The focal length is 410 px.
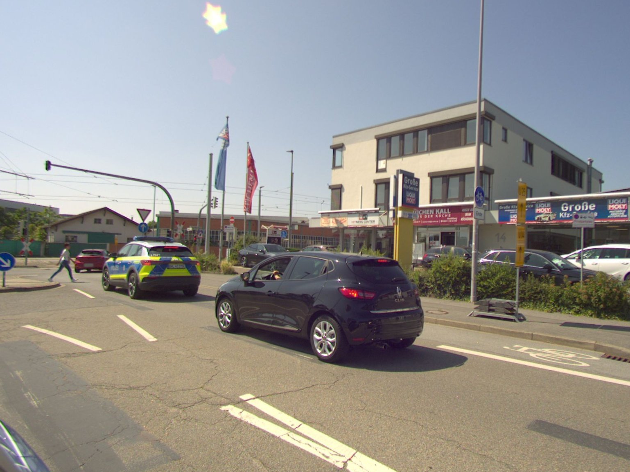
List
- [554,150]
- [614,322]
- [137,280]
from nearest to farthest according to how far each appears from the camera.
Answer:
[614,322] → [137,280] → [554,150]

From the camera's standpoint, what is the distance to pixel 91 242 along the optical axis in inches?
2557

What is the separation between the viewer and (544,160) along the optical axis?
32.7m

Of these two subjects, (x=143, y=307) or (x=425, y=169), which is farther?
(x=425, y=169)

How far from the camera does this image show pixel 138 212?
24.0 meters

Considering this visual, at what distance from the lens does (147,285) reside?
1110 cm

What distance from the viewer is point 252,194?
1058 inches

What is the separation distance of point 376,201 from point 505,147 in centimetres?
997

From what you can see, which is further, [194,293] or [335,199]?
[335,199]

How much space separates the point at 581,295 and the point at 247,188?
21127 mm

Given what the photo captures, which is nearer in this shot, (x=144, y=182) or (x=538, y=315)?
(x=538, y=315)

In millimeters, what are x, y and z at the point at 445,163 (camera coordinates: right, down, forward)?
(8908, -4804, 27342)

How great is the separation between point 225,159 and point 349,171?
14.7 m

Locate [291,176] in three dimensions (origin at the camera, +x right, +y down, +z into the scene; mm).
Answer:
(-2013, -5104, 36453)

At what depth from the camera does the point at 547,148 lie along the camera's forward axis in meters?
33.4

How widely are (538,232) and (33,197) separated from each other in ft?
138

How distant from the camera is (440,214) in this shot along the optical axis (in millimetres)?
24687

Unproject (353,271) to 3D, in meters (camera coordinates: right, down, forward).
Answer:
(0.50, 0.44, 5.21)

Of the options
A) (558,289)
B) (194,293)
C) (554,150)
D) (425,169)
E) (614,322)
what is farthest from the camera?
(554,150)

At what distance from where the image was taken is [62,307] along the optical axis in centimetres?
1000

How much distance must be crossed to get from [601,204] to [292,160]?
2089 centimetres

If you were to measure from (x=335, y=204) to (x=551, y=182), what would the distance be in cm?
1847

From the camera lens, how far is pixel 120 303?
11.1m
